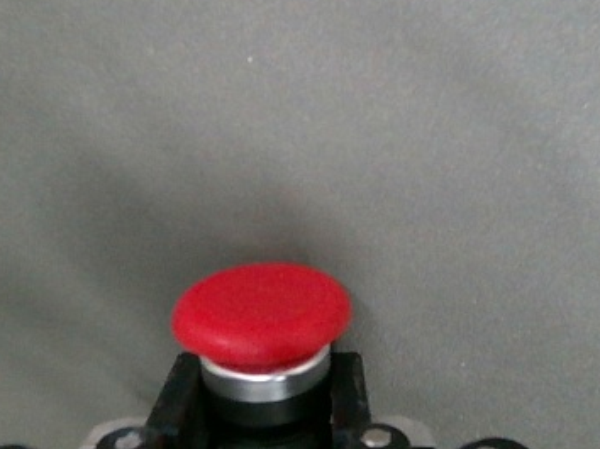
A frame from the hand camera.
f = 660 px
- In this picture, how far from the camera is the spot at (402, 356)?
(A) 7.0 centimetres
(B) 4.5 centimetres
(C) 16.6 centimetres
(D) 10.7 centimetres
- (C)
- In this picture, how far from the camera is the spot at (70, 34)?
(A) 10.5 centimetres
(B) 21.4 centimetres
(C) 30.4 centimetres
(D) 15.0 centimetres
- (D)
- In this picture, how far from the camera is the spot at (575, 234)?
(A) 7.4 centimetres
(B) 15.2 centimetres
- (B)
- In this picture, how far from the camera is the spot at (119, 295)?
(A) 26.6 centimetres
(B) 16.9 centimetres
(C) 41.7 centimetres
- (B)
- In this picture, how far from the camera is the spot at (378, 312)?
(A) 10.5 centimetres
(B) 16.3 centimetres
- (B)
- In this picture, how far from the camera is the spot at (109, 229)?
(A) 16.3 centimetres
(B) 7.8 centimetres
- (A)
